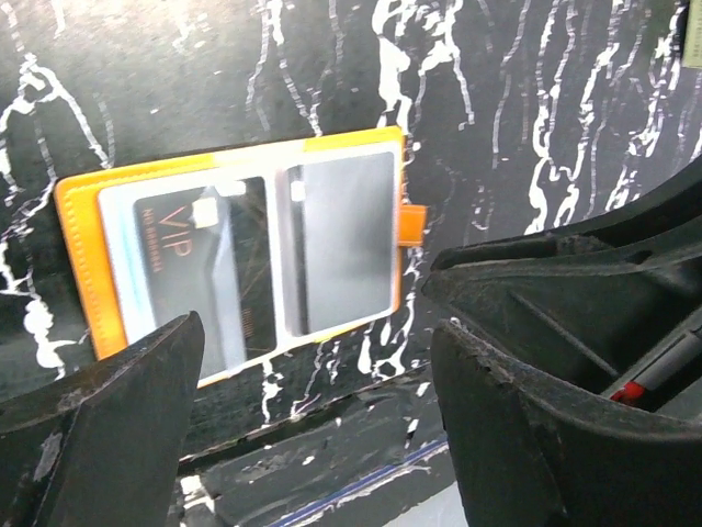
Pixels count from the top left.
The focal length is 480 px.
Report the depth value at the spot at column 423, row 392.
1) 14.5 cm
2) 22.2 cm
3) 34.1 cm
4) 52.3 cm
3)
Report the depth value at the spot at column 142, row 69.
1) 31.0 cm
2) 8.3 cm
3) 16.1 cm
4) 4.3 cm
3)
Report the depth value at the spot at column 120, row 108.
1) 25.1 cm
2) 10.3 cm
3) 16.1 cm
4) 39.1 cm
3)
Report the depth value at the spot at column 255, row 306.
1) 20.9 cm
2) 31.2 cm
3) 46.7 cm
1)
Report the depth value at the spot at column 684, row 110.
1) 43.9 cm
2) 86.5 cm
1)
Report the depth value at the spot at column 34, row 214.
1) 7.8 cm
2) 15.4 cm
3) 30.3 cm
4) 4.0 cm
2)
